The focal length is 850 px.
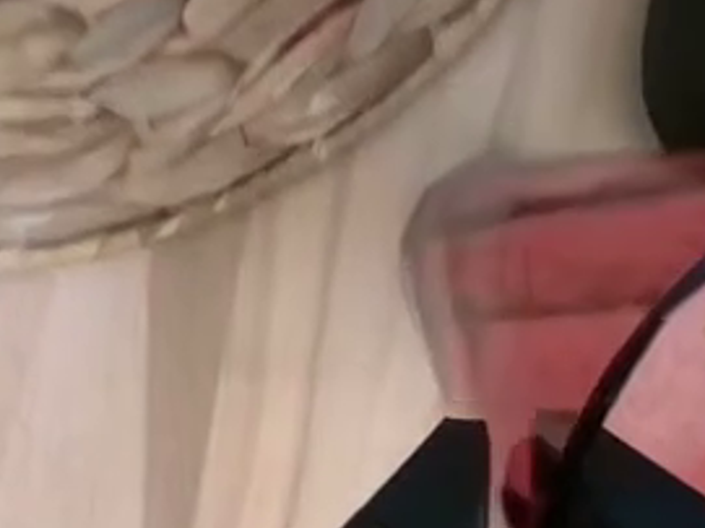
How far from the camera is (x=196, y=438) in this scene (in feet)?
0.817

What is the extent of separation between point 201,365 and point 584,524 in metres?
0.170

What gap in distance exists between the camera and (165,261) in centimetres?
23.5

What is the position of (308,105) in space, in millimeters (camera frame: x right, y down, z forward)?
(-11, -41, 224)

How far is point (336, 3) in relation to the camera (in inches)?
8.62

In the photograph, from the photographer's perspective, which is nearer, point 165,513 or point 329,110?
point 329,110

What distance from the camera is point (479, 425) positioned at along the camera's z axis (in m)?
0.101

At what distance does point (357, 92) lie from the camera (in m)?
0.226

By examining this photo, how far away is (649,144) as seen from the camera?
0.248 meters

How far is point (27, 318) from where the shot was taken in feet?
0.767

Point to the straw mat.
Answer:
[61, 68]

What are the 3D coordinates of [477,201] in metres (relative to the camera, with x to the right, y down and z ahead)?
(0.037, -0.018, 0.244)

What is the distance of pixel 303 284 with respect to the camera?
243 mm

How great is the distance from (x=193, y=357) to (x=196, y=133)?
6.3cm

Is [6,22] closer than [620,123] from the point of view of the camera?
Yes

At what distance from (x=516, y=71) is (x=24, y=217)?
0.444 feet

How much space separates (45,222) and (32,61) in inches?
1.54
